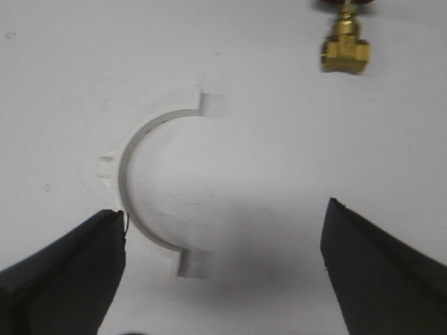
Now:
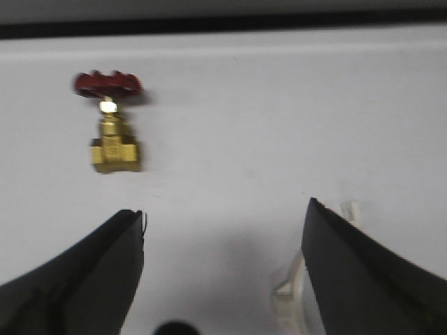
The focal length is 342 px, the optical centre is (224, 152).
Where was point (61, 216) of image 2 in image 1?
[285, 101]
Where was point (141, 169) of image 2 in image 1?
[358, 74]
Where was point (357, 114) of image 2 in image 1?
out of view
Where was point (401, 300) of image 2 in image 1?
on the gripper
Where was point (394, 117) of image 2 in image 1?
out of view
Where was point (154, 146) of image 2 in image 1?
[372, 54]
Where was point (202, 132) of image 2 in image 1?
[418, 48]
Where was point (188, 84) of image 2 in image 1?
[409, 1]
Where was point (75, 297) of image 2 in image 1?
on the gripper
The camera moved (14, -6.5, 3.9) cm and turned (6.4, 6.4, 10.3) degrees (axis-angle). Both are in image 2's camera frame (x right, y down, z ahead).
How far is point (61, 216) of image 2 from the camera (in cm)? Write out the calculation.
Match in image 1: (285, 101)
Lens distortion: small
Corrected for the turn = (285, 101) rotated by (-6.4, -6.4, -10.3) degrees = (239, 133)
Disparity in x = 239 − 61 = 178 px
Pixels from centre = 239 − 224 = 15 px
Depth = (focal length × move right − pixels from centre × move ahead) / disparity = (342 × 14 − 15 × 3.9) / 178 = (4788 − 58.5) / 178 = 4729.5 / 178 = 26.6 cm
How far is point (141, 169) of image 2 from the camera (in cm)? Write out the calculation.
Match in image 1: (358, 74)
Lens distortion: small
Corrected for the turn = (358, 74) rotated by (-6.4, -6.4, -10.3) degrees = (302, 97)
Disparity in x = 302 − 141 = 161 px
Pixels from centre = 302 − 224 = 78 px
Depth = (focal length × move right − pixels from centre × move ahead) / disparity = (342 × 14 − 78 × 3.9) / 161 = (4788 − 304.2) / 161 = 4483.8 / 161 = 27.8 cm
